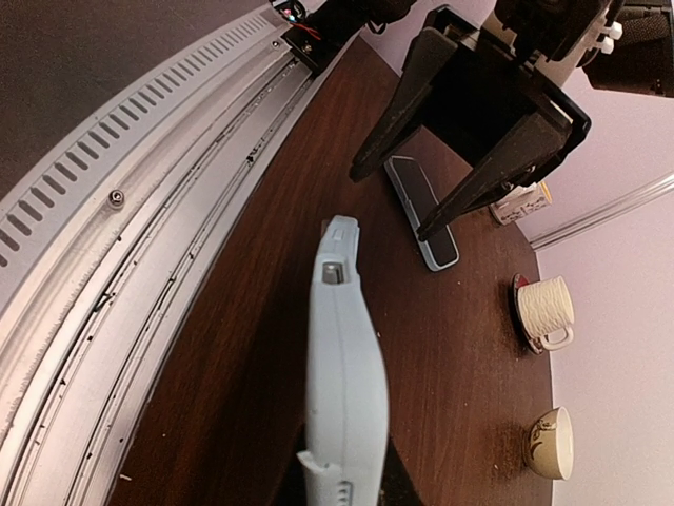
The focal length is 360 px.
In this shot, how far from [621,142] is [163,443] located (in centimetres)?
95.5

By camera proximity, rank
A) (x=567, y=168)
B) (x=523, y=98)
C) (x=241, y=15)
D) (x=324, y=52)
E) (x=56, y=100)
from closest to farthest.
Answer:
1. (x=523, y=98)
2. (x=56, y=100)
3. (x=241, y=15)
4. (x=324, y=52)
5. (x=567, y=168)

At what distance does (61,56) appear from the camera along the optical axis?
0.174 m

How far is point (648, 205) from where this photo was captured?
68.9 centimetres

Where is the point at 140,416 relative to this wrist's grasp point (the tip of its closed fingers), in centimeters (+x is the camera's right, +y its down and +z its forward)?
(-10.7, 3.3, 6.1)

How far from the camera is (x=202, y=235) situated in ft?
0.732

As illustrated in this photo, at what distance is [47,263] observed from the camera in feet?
0.472

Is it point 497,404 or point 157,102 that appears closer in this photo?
point 157,102

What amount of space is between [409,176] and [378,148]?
30.2 cm

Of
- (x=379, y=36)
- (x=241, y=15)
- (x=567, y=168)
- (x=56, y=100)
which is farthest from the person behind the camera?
(x=567, y=168)

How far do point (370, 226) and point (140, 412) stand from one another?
0.269 m

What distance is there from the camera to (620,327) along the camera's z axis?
60.3cm

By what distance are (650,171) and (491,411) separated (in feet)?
2.480

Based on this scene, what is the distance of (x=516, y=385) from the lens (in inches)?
19.31

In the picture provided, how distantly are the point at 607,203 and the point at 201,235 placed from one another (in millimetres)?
969

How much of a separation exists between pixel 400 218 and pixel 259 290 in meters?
0.218

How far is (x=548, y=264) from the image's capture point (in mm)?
852

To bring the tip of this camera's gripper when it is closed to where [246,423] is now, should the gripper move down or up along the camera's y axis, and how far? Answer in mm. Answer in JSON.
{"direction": "down", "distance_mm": 50}

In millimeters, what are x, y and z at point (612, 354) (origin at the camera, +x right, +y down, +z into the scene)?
(573, 222, 587)

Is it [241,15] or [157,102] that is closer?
[157,102]

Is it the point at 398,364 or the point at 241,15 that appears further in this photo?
the point at 241,15

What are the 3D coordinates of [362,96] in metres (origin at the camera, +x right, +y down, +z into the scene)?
(0.029, -0.214, 0.469)

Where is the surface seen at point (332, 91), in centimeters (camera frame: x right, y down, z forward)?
(-1.2, -19.6, 41.3)

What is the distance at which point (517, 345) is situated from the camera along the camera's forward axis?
0.544 meters

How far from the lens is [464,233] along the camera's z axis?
0.534m

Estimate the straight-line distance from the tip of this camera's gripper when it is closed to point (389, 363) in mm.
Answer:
220

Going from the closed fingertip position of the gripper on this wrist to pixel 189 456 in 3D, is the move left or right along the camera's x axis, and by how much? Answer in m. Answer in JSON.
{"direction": "left", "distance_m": 0.086}
